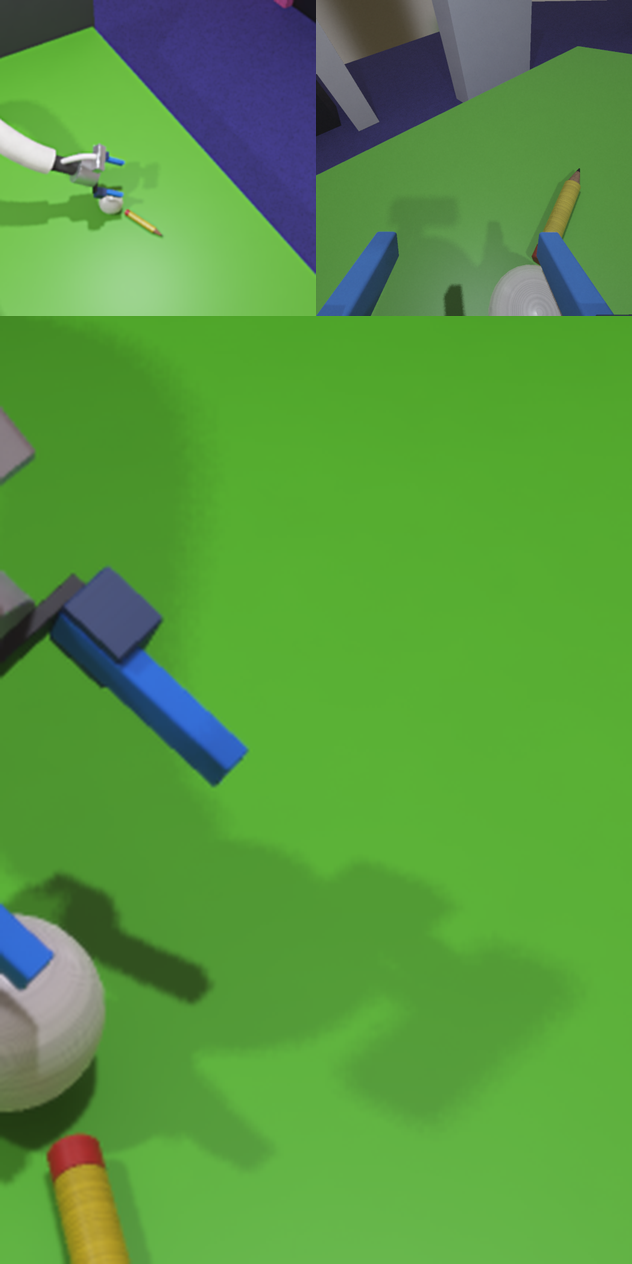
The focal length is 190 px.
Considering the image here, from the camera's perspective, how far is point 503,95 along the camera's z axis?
1.407 ft

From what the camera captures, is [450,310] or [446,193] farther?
[446,193]

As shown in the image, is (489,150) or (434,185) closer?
(434,185)

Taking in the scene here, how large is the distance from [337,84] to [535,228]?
1775 mm

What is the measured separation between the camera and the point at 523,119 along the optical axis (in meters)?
0.35

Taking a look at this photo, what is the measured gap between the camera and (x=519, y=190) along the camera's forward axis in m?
0.25

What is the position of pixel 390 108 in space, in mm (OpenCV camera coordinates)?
(-837, -502, 1942)

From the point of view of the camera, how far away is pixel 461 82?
158.2cm

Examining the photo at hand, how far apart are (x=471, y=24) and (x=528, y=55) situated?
67.2 centimetres

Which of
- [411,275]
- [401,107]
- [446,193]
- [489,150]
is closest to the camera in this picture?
[411,275]

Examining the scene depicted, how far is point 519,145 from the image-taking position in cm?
30.9

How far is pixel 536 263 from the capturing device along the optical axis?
0.19m

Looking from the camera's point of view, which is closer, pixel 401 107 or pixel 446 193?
pixel 446 193

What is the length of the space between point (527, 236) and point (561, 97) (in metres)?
0.29

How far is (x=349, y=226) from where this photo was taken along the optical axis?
0.26 m

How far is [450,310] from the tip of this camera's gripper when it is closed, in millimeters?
104

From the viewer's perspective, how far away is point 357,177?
321mm

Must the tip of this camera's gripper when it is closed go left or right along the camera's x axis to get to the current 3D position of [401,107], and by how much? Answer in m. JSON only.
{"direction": "left", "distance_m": 0.714}

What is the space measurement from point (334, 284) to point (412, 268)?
0.279 feet

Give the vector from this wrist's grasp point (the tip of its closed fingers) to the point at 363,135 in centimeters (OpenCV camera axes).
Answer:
(-94.2, -24.3, 154.0)

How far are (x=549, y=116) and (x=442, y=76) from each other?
2213 millimetres

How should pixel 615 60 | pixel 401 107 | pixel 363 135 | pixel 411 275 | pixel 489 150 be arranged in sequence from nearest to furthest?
pixel 411 275, pixel 489 150, pixel 615 60, pixel 363 135, pixel 401 107

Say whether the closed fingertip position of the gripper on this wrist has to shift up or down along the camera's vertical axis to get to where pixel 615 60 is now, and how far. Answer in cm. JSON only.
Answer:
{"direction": "up", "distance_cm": 28.1}

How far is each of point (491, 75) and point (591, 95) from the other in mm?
1393

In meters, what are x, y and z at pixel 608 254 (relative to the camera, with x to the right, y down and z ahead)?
(0.128, 0.091, 0.183)

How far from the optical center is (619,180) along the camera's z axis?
0.772ft

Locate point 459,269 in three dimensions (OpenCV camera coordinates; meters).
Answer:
(-0.015, 0.113, 0.196)
